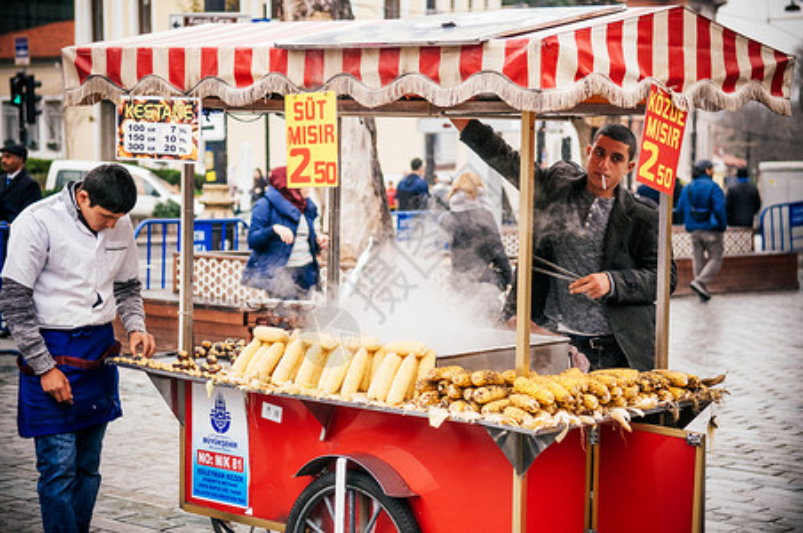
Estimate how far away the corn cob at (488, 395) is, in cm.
405.9
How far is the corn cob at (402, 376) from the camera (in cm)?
432.4
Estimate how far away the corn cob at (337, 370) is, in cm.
457.4
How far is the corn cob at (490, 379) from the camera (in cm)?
416.4
